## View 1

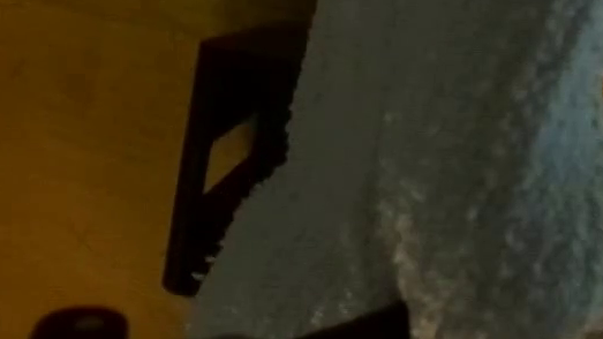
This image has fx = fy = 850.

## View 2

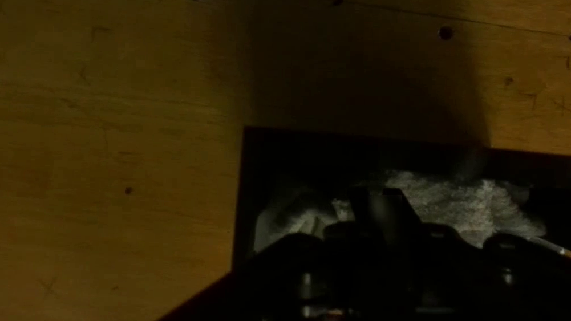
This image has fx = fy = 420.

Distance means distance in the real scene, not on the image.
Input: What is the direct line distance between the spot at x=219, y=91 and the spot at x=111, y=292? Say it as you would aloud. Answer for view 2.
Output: Fifteen centimetres.
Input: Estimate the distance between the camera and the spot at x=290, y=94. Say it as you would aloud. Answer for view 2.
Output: Twenty-six centimetres.
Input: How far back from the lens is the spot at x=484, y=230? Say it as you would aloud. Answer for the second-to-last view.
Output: Thirteen centimetres.
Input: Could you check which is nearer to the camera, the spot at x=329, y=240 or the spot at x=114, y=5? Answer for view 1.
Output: The spot at x=329, y=240.
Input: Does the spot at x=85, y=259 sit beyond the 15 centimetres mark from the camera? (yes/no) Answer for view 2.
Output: Yes.
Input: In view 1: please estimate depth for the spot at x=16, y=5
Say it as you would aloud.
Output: Thirty-nine centimetres.
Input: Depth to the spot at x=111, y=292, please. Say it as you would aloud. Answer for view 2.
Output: Twenty-eight centimetres.
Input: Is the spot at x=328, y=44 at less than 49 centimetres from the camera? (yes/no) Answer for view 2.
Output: Yes.
